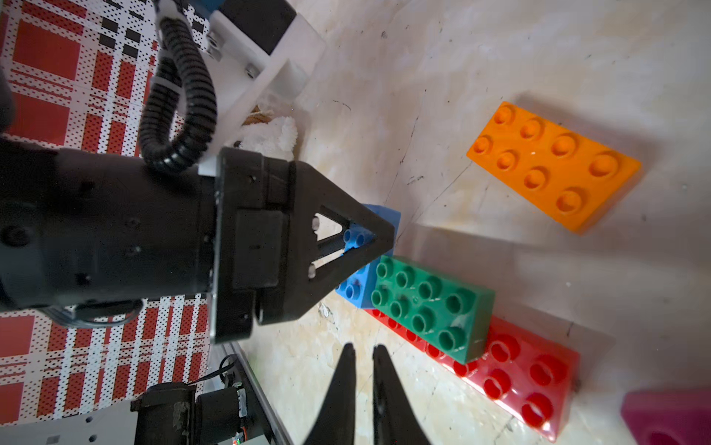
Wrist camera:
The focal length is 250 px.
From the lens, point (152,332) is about 58cm away.
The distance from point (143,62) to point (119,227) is 66cm.
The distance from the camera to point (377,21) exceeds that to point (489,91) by 10cm.
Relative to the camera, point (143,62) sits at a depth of 53cm.
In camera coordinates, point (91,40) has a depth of 48cm.
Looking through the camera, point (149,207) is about 9cm away.
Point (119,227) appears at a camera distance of 9cm.
